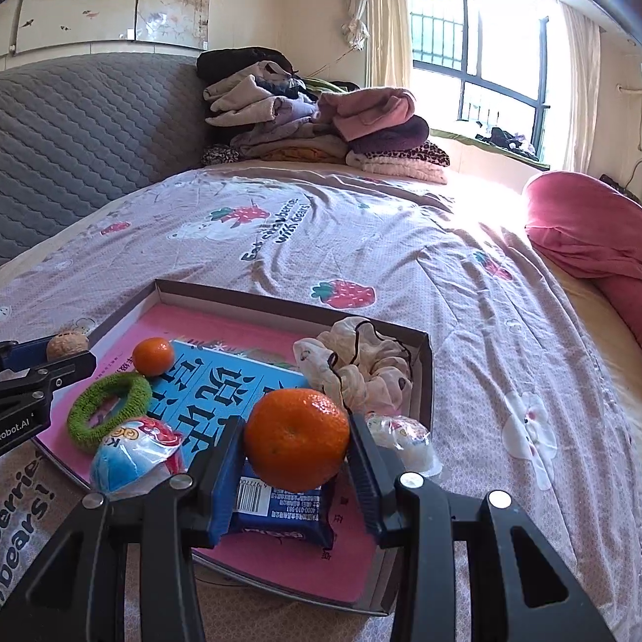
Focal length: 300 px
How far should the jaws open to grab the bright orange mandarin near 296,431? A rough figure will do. About 4 cm, judging by the image.
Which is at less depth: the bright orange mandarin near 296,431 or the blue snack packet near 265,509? The bright orange mandarin, by the look of it.
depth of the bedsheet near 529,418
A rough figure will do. Estimated at 21 cm.
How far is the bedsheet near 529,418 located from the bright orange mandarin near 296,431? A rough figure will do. Estimated: 24 cm.
